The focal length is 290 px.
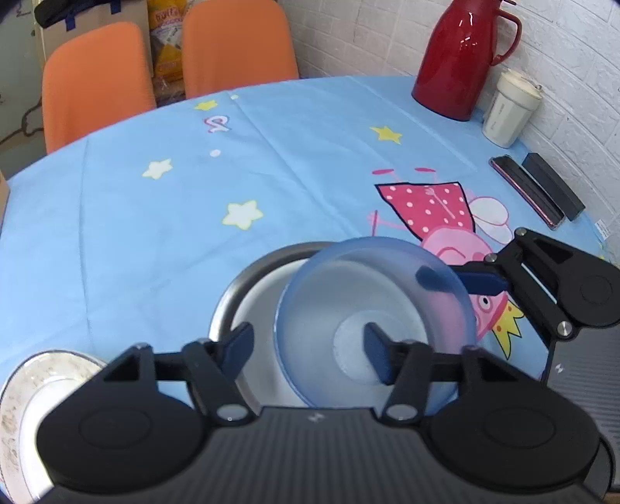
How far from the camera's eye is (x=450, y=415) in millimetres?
55

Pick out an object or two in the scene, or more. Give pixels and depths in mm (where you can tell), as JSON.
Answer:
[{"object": "translucent blue bowl", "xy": [372, 306], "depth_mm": 147}, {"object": "red thermos", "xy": [461, 54], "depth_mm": 374}, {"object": "white cup", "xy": [510, 111], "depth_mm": 383}, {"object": "metal bowl", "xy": [248, 295]}, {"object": "white patterned plate", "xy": [35, 392]}]

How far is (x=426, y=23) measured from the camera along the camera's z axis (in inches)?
19.19

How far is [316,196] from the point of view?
0.939ft

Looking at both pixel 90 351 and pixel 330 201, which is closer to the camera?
pixel 90 351

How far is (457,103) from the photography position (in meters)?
0.448

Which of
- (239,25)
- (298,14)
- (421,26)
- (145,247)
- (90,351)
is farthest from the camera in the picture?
(298,14)

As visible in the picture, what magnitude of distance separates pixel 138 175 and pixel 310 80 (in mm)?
366

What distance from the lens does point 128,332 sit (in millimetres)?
180

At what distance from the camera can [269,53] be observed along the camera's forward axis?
0.744 metres

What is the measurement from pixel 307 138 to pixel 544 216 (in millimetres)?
366

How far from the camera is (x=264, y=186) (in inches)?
11.26

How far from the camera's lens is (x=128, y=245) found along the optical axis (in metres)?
0.222

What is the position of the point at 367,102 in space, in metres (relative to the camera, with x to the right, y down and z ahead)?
(0.083, -0.269, 0.444)

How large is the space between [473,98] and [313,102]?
0.316 meters

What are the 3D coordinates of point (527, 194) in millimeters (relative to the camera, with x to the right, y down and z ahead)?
(321, -99, 354)

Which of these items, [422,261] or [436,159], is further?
[436,159]

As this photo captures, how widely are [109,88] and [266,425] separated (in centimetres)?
88.6
